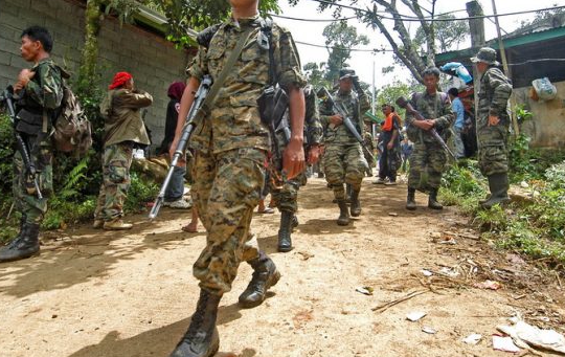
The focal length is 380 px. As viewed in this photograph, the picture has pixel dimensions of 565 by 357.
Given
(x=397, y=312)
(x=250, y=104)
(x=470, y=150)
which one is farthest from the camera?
(x=470, y=150)

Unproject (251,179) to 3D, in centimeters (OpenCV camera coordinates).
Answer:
(-17, 0, 201)

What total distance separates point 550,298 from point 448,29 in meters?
35.0

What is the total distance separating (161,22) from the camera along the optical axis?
7.66 m

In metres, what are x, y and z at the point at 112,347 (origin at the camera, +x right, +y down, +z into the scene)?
(-0.95, 0.93, 2.10)

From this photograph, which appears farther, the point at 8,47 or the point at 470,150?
the point at 470,150

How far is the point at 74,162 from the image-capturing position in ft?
17.5

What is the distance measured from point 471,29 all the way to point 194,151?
1066 centimetres

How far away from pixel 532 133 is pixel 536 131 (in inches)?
3.9

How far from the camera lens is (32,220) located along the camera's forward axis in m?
3.57

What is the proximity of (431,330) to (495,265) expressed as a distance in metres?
1.55

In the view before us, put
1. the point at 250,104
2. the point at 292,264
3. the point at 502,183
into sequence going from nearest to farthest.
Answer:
the point at 250,104 < the point at 292,264 < the point at 502,183

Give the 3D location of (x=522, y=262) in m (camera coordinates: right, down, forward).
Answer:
(2.16, 0.75, 3.53)

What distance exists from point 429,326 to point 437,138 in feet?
12.3

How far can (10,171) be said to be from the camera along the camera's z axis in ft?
15.6

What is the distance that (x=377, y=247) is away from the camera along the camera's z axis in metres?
3.91

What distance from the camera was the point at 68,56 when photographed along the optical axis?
730 centimetres

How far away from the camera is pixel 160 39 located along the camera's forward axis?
29.8ft

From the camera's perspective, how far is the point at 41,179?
3.54 m

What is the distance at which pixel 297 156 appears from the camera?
7.15 feet

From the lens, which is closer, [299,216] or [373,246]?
[373,246]

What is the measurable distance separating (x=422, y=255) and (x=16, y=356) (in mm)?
3205

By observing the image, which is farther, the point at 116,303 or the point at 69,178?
the point at 69,178
